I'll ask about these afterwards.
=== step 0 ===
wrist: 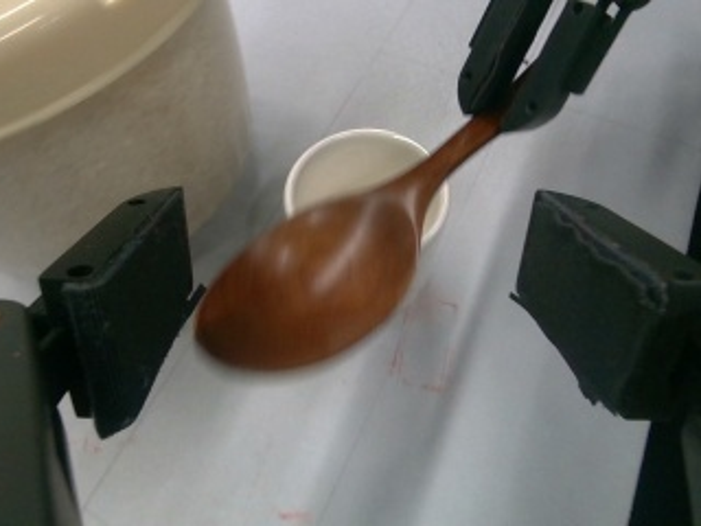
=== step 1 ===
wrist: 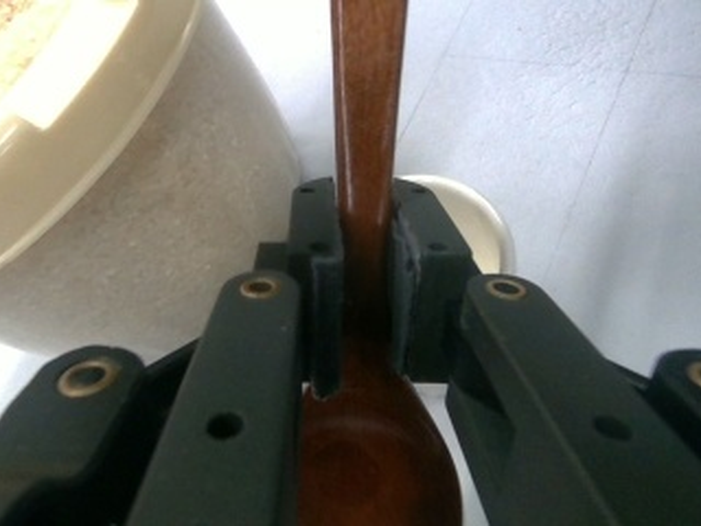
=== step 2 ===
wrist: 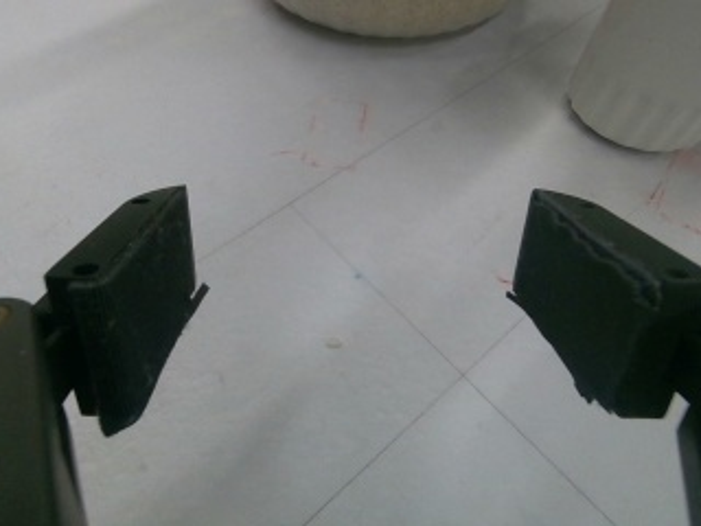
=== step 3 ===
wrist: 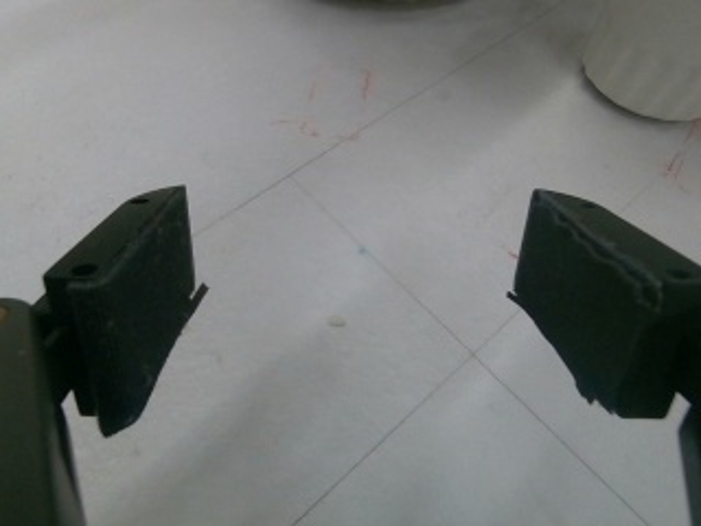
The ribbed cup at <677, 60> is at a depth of 18cm.
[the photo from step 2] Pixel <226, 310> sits 16cm from the camera.
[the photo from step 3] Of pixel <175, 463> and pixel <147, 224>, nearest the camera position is pixel <147, 224>.
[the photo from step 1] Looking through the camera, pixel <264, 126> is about 20cm away.
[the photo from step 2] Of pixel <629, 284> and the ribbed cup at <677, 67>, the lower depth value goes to pixel <629, 284>.
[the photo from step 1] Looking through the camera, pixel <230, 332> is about 7cm away.
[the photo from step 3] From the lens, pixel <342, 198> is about 18cm away.
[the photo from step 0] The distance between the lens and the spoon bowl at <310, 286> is 11cm.
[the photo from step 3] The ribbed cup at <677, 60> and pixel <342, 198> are 13cm apart.
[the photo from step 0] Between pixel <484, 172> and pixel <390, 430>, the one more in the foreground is pixel <390, 430>.
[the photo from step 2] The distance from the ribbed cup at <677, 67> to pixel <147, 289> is 19cm.
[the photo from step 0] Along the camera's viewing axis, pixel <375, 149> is 20cm out.
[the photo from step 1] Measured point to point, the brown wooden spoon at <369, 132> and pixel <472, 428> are 5cm apart.
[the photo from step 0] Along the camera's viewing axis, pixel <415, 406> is 21cm out.
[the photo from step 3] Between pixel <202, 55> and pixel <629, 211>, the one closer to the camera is pixel <629, 211>.
